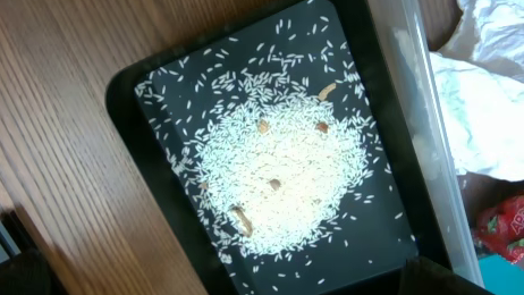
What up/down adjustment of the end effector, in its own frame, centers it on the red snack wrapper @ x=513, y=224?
Down: 10.2 centimeters
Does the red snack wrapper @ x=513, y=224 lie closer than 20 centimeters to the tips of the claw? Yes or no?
No
